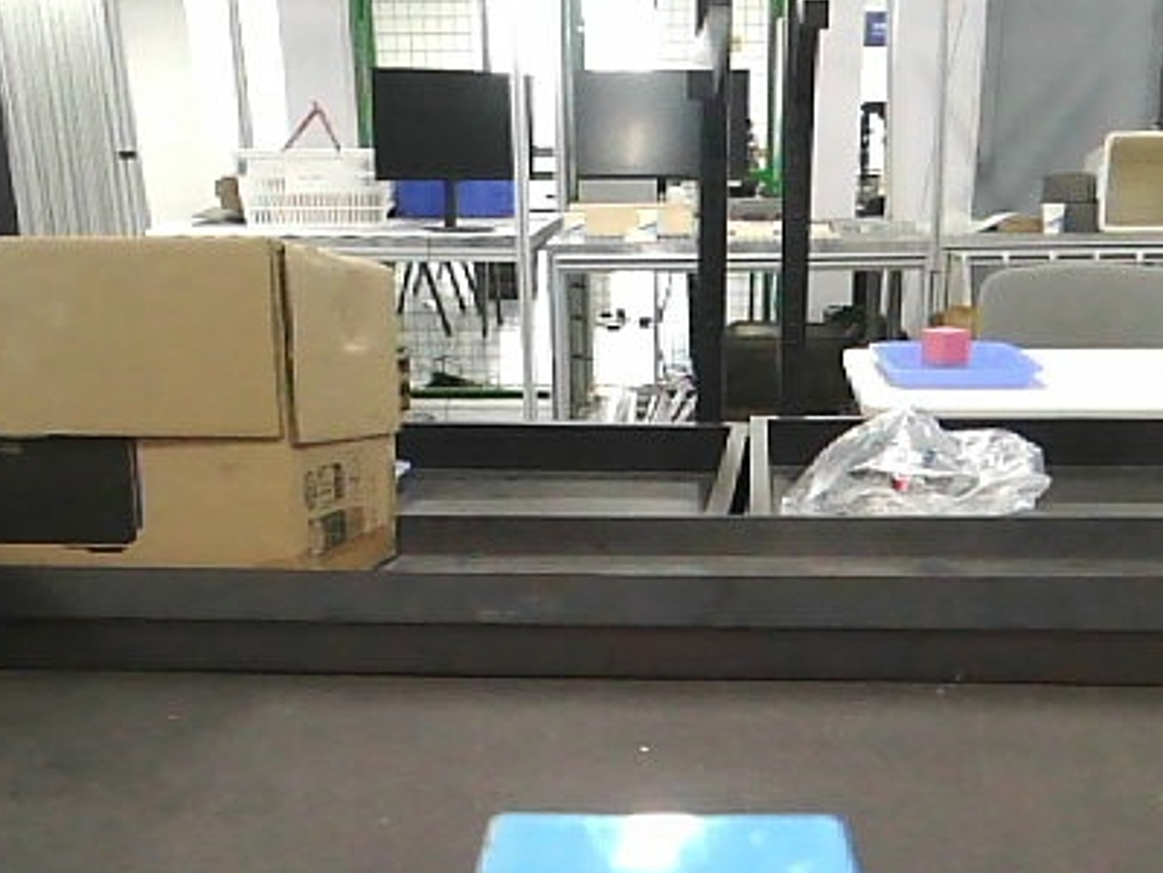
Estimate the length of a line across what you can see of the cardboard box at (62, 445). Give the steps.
Actual size ≈ 21.3 cm
Edges: (62, 240), (62, 563)
Size in pixels = 563 - 240 = 323 px
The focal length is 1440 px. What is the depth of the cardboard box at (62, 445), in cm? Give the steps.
Depth = focal length * actual size / size in pixels = 1440 * 21.3 / 323 = 95.0 cm
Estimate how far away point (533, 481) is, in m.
1.732
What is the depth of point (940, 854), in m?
0.744
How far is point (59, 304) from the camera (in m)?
0.939
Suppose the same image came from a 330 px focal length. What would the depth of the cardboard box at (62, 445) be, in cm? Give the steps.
Depth = focal length * actual size / size in pixels = 330 * 21.3 / 323 = 21.8 cm
